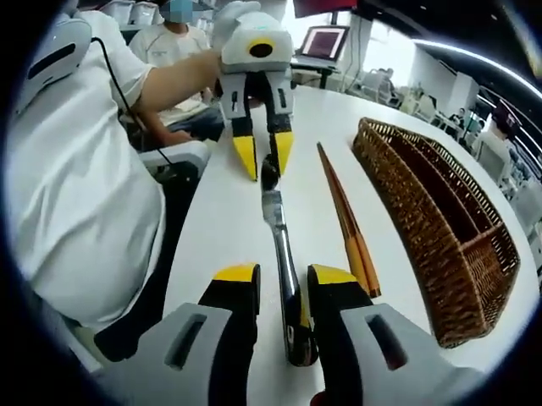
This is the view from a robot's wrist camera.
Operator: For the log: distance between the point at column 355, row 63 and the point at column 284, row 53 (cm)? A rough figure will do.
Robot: 360 cm.
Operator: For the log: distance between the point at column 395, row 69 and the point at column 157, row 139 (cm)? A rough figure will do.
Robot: 420 cm.
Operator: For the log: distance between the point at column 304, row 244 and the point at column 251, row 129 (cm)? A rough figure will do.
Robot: 13 cm.
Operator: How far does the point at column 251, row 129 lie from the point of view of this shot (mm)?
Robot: 184 mm.
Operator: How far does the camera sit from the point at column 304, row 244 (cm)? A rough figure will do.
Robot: 15 cm.
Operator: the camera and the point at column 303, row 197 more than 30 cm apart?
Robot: Nope.
